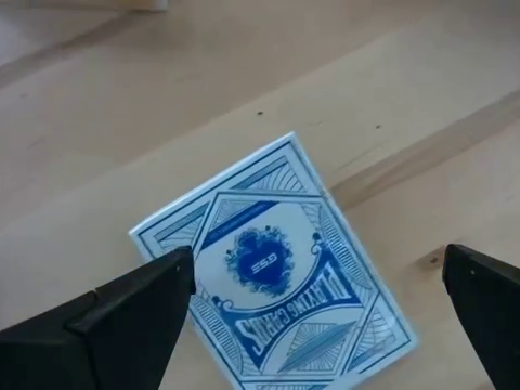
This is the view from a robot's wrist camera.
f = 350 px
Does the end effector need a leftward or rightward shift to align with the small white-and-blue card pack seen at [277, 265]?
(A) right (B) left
B
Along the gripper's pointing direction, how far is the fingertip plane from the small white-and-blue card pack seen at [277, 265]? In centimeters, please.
1.1 centimeters
